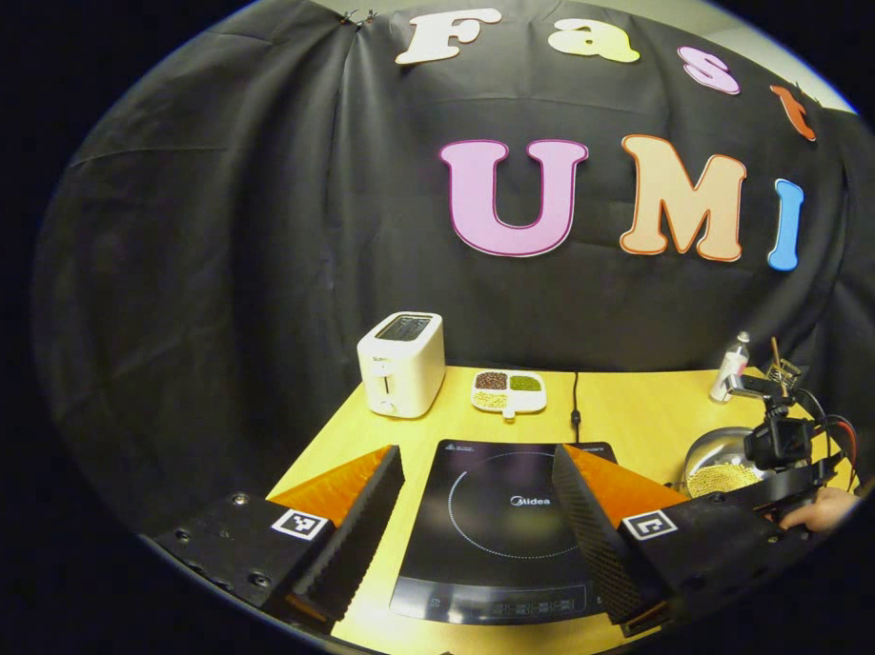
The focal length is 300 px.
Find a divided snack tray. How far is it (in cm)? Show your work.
Pixel: (505, 389)
Endpoints: (471, 393), (545, 395)
Apparent size = √((545 − 471)² + (395 − 393)²) = 74 px
Real size ≈ 15.3 cm
Depth = focal length × real size / apparent size = 300 × 15.3 / 74 = 62.0 cm
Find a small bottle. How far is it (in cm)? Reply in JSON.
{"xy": [734, 363], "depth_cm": 48.4}
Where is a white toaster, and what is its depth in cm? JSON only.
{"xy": [399, 348], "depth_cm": 49.3}
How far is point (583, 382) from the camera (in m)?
0.662
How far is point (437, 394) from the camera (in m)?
0.613
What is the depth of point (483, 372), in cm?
69.0
